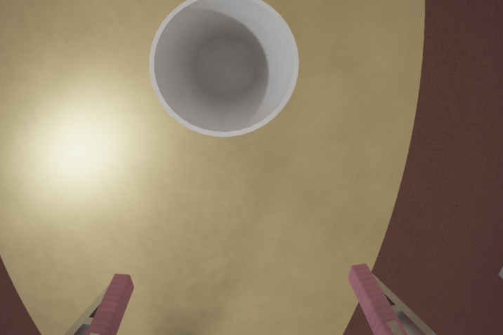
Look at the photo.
from the fingertips, is the cup under 100 millimetres away
a. Yes b. No
-> b.
I'd like to know the vertical offset, gripper frame, from my fingers' line to the spot at (365,16).
a. up: 132 millimetres b. down: 132 millimetres
-> a.
What's the depth to the spot at (365,16)?
a. 44 millimetres b. 236 millimetres c. 135 millimetres d. 77 millimetres
-> b.
What's the horizontal offset of the spot at (33,183) from the tool tip in this view?
a. right: 262 millimetres b. left: 262 millimetres
-> b.
